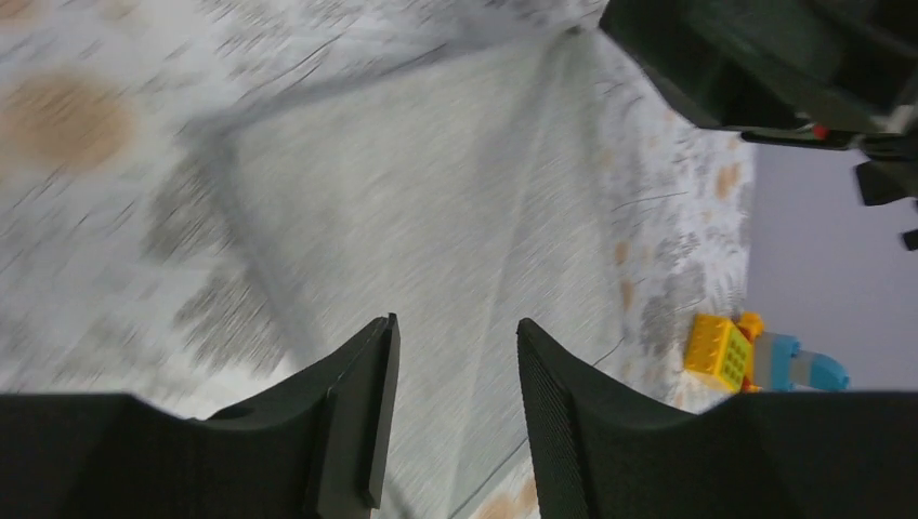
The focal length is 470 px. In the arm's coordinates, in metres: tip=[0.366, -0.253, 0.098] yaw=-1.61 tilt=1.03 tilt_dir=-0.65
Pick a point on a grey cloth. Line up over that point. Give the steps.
Grey cloth: pixel (409, 186)
Spot straight below the gripper: (327, 292)
Gap right in the image ≈ 0.046 m
Gap up in the image ≈ 0.050 m
Image right, in the arm's axes = (cos(yaw), sin(yaw)) = (cos(-1.61), sin(-1.61)) = (-0.039, -0.999)
Image up, in the arm's axes = (-sin(yaw), cos(yaw)) = (0.999, -0.039)
Move = gap right × image right + gap up × image up = 0.046 × (-0.039, -0.999) + 0.050 × (0.999, -0.039) = (0.048, -0.048) m
Target = tip + move = (0.366, -0.253) + (0.048, -0.048) = (0.414, -0.301) m
Length of the move = √(0.048² + (-0.048)²) = 0.068 m
Lined up before the move (within 0.02 m)? 0.068 ≥ 0.02, so no
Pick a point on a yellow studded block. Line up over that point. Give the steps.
Yellow studded block: pixel (718, 351)
Spot straight below the gripper: (327, 292)
Gap right in the image ≈ 0.420 m
Gap up in the image ≈ -0.106 m
Image right, in the arm's axes = (cos(yaw), sin(yaw)) = (cos(-1.61), sin(-1.61)) = (-0.039, -0.999)
Image up, in the arm's axes = (-sin(yaw), cos(yaw)) = (0.999, -0.039)
Move = gap right × image right + gap up × image up = 0.420 × (-0.039, -0.999) + (-0.106) × (0.999, -0.039) = (-0.122, -0.415) m
Target = tip + move = (0.366, -0.253) + (-0.122, -0.415) = (0.244, -0.668) m
Length of the move = √((-0.122)² + (-0.415)²) = 0.433 m
Lined up before the move (within 0.02 m)? 0.433 ≥ 0.02, so no
